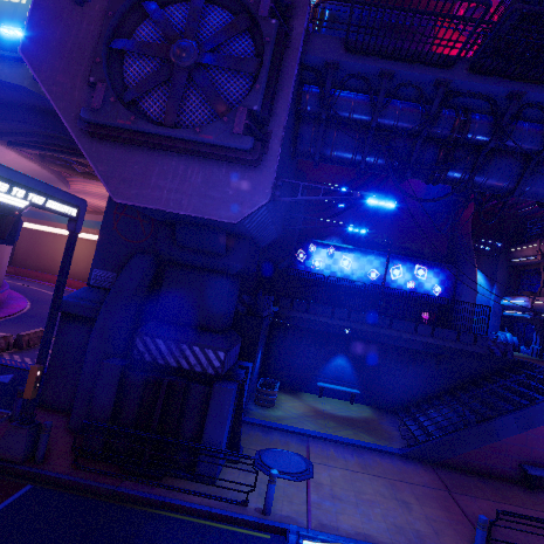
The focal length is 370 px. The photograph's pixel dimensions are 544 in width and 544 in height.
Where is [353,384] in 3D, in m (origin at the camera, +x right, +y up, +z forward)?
(4.86, -6.51, 22.01)

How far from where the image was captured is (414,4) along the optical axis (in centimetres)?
3027

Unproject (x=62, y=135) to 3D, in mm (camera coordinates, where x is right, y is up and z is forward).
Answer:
(-9831, 6525, 18025)

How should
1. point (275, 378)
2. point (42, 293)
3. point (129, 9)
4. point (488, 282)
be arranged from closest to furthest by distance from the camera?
point (129, 9) < point (275, 378) < point (488, 282) < point (42, 293)

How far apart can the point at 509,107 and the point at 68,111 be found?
1166 cm

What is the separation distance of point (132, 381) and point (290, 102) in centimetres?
912

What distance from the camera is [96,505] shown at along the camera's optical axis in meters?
9.63

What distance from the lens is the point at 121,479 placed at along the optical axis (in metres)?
10.6

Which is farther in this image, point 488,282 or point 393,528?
point 488,282

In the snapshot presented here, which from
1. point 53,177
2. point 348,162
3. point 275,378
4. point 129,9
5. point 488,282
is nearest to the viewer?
point 129,9

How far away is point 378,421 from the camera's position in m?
19.2

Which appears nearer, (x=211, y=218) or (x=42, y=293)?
(x=211, y=218)

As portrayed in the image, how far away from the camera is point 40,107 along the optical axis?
58.0 ft

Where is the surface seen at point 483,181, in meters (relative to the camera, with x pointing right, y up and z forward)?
(6.91, 2.95, 11.66)

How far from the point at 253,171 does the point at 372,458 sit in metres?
12.1

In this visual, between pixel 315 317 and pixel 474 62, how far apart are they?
51.8 ft

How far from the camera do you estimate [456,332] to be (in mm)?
21679

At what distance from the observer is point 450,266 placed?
91.7 feet

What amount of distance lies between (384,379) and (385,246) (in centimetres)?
1143

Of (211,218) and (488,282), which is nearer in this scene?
(211,218)

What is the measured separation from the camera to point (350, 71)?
10.2 metres

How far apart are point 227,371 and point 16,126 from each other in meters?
17.4

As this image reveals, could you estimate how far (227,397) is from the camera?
36.5 ft
